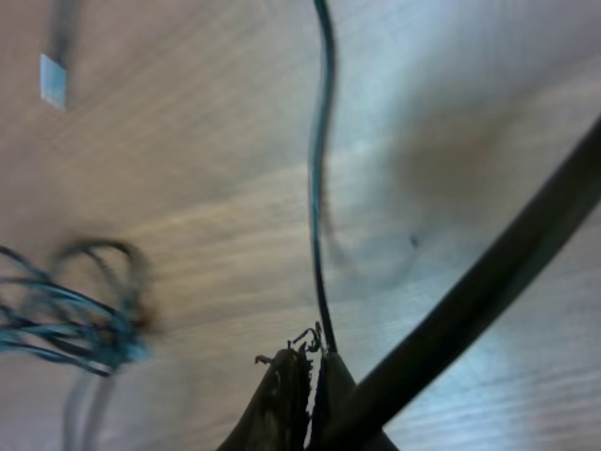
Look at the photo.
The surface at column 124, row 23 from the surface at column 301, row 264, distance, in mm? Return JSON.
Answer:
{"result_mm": 178}
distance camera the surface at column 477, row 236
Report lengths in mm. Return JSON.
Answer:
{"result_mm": 222}
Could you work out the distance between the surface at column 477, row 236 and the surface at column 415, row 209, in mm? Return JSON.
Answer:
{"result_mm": 37}
